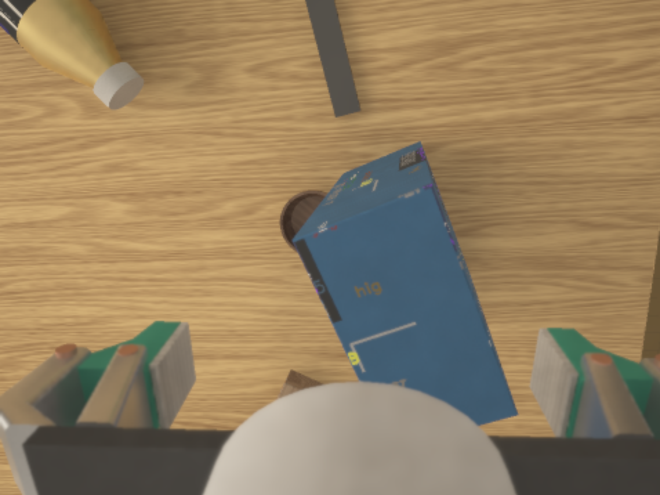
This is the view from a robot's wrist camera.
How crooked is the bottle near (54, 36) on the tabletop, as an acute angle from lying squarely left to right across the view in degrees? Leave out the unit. 45
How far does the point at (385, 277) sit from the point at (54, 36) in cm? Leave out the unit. 26.2
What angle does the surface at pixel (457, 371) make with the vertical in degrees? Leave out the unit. 90
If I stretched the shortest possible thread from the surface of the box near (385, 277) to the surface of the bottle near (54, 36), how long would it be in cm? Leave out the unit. 14.8
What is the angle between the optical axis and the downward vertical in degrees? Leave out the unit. 20
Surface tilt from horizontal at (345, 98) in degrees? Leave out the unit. 0
